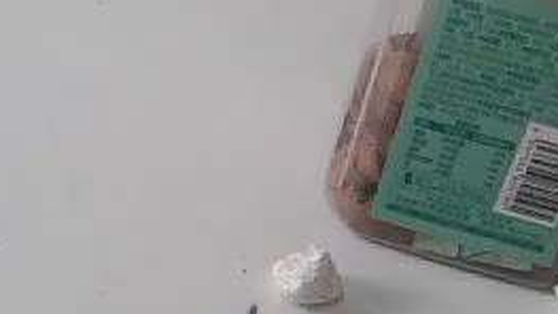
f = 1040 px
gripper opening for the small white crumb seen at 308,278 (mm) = 18
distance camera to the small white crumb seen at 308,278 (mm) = 319
